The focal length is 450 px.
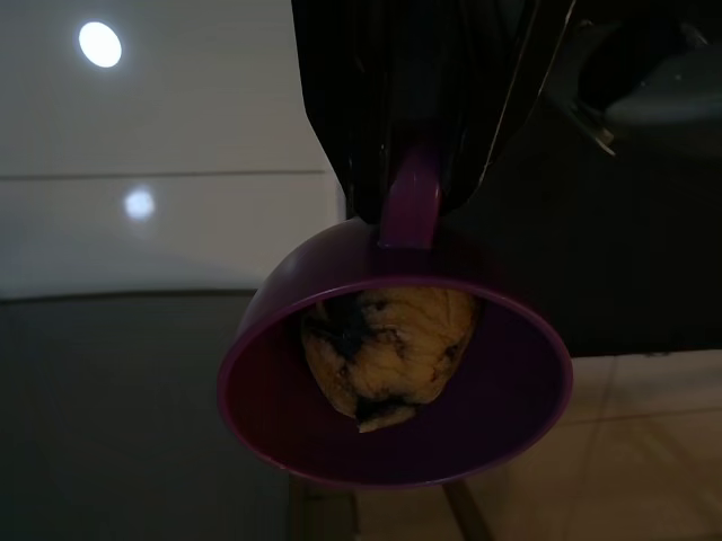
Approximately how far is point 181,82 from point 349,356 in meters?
0.604

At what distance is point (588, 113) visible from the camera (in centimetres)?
41.1

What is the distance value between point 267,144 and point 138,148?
7.10 inches

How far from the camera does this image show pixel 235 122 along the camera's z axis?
63.9 centimetres

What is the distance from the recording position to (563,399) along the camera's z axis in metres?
0.116

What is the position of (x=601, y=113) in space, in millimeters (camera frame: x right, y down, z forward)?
(215, -142, 394)

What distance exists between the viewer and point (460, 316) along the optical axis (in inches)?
4.68

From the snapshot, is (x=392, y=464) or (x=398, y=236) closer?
(x=398, y=236)

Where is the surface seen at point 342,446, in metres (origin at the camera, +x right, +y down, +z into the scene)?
(-0.005, 0.057, 0.148)

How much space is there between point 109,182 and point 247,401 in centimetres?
63.4

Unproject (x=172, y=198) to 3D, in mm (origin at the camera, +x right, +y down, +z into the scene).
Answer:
(-279, -113, 670)

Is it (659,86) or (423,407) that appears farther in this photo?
(659,86)

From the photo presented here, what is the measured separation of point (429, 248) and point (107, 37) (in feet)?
2.145

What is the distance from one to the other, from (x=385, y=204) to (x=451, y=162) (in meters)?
0.015

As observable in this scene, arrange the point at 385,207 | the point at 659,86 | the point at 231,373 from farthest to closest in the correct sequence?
1. the point at 659,86
2. the point at 231,373
3. the point at 385,207

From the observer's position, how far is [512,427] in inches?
5.26

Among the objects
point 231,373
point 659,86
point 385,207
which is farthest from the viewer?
point 659,86

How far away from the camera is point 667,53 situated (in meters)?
0.350

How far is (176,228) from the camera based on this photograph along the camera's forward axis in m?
0.688

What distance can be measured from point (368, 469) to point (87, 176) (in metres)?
0.659

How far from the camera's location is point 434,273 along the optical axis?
0.084 m

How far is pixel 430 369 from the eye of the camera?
4.84 inches
